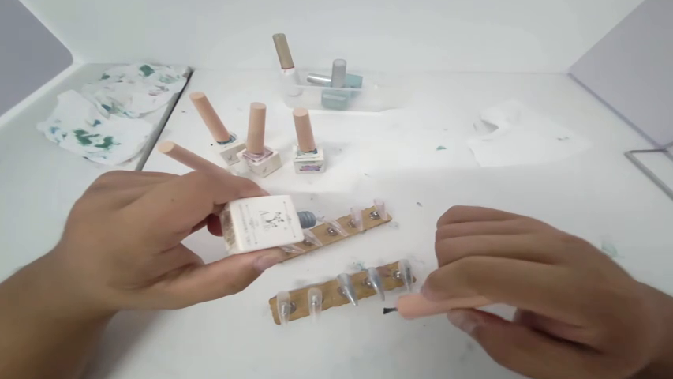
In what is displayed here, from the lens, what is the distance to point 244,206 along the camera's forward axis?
105 mm

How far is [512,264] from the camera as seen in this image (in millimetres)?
94

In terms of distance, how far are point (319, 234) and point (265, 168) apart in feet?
0.341

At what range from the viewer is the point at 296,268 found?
0.202 meters

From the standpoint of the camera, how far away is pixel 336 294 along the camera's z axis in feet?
0.604

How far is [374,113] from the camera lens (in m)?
0.336

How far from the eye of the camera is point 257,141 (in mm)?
220

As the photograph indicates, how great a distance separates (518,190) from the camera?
0.266 metres

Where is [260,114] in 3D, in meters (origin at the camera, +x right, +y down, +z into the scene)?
(-0.061, -0.078, 0.198)

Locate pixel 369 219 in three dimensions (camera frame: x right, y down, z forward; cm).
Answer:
(2.9, 3.7, 22.6)

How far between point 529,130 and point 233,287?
1.285ft

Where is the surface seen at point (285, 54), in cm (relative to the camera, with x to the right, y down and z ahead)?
(-6.1, -21.1, 30.3)

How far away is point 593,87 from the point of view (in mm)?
375

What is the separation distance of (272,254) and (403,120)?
29.4 cm

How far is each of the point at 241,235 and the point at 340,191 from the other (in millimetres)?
163

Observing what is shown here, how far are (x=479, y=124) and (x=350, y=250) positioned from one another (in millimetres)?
271

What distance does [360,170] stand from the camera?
27.3 cm

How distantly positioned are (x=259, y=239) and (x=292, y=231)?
1.6cm
